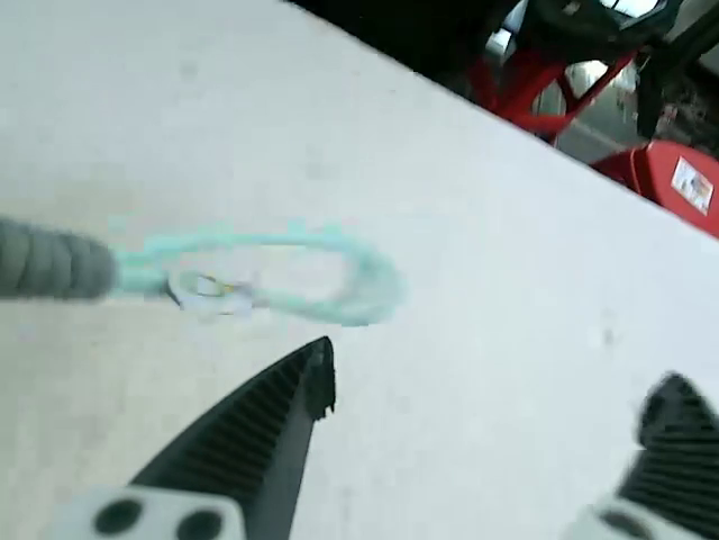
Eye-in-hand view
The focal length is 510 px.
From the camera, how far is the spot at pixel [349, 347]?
Close to 30.3 centimetres.

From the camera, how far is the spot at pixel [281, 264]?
Close to 30.7 centimetres.

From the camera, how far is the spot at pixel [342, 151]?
Close to 35.7 centimetres.

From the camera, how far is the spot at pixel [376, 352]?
Close to 30.7 centimetres.

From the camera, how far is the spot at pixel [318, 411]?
Close to 12.3 centimetres.

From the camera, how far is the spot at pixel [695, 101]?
Close to 195.6 centimetres.

